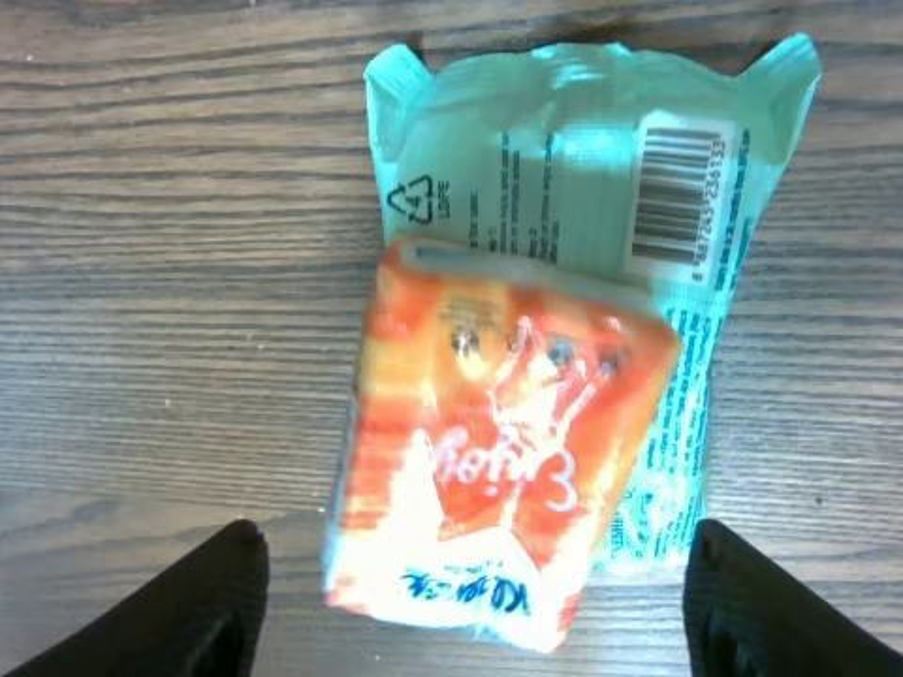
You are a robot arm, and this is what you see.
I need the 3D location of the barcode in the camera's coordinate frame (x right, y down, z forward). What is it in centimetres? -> [3.7, -2.9, 10.8]
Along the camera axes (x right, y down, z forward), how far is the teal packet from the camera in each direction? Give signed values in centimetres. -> [1.9, -3.3, 10.9]
